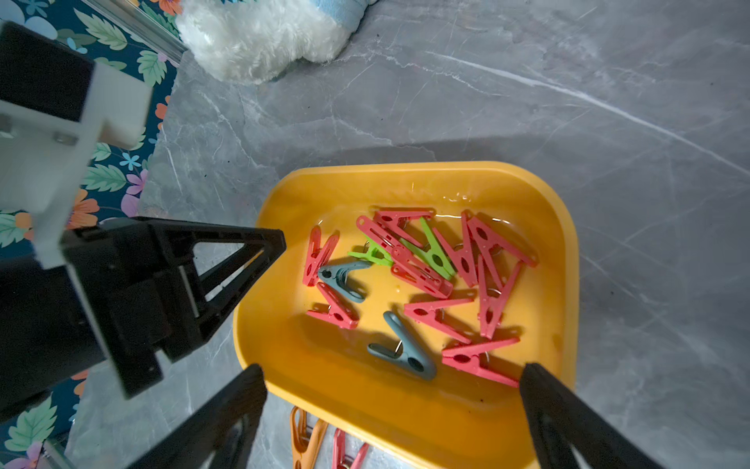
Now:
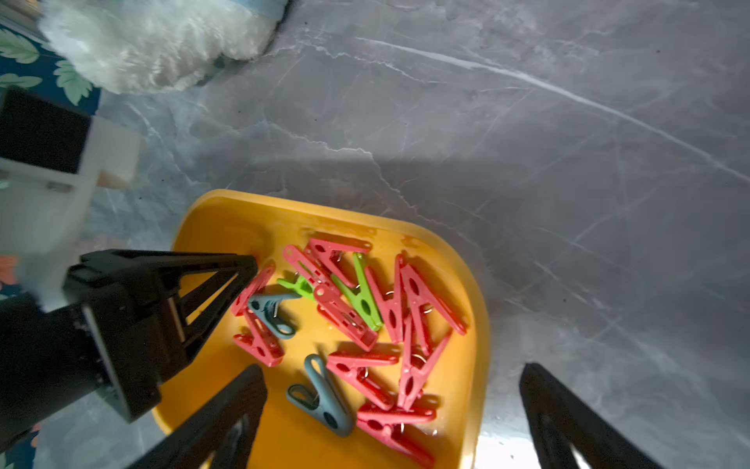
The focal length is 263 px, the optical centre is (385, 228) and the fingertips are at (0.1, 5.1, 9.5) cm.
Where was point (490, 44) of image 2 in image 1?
[552, 66]
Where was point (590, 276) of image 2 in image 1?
[638, 274]
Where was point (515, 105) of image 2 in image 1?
[573, 120]
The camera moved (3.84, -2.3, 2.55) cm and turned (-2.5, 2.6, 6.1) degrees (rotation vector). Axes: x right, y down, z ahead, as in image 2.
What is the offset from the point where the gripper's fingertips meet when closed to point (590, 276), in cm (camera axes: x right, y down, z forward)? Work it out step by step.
Match in image 1: (638, 274)
Lens distortion: small
With the camera's turn undone = (638, 274) rotated by (2.5, -2.6, -6.1) degrees = (618, 235)
Disparity in y = 235 - 276 = -41 px
Pixels from centre = 235 - 228 = 7 px
Depth = (focal length * move down - pixels from centre * move ahead) / disparity = (263 * (-2.3) - 7 * 2.55) / (-41) = (-604.9 - 17.85) / (-41) = -622.75 / (-41) = 15.2 cm
Right of the camera ~ 11.8 cm
Down from the camera ~ 2.6 cm
Offset = (right, down, depth) - fingertips = (11.8, 2.6, 15.2) - (0.1, 5.1, 9.5) = (11.7, -2.5, 5.7) cm
Is that point where the fingertips would close? no
